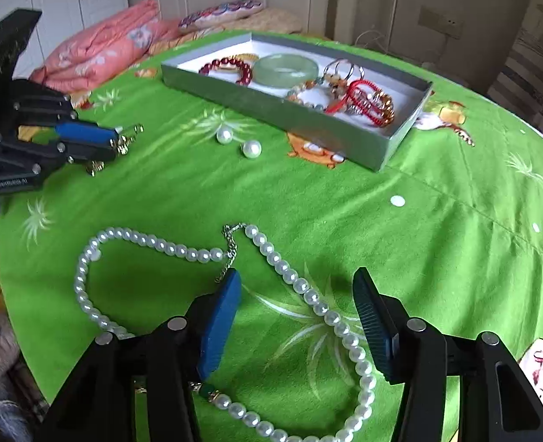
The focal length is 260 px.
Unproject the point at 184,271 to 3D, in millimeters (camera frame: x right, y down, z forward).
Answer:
(-49, 28, 137)

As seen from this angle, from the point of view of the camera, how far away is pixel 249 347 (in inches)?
4.42

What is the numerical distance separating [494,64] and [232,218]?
1126mm

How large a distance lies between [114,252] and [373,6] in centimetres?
115.8

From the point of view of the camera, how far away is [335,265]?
13.6cm

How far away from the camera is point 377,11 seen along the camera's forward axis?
2.361 ft

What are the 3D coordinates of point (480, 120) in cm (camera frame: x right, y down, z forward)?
(26.8, -13.0, 23.4)

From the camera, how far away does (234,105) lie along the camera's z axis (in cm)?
22.8

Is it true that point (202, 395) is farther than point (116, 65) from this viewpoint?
No

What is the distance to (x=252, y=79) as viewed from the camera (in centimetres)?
26.9

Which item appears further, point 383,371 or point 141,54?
point 141,54

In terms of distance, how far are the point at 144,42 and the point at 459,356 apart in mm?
1373

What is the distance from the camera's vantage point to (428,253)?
0.13m

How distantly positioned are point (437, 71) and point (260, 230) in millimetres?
996

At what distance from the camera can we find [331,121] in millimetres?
170

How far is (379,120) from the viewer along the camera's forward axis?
7.91 inches
